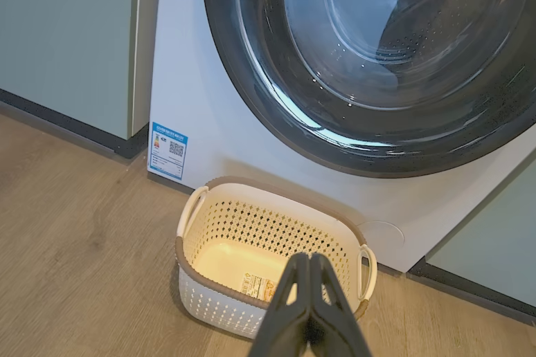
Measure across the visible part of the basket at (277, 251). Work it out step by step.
Physical span ~ 25.1 cm
Edge pixels: (246, 336), (296, 201)
Span in the image = sqrt((296 - 246)**2 + (336 - 201)**2) = 144 px
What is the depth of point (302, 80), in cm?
50.7
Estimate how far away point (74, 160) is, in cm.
69.0
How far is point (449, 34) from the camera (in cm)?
45.6
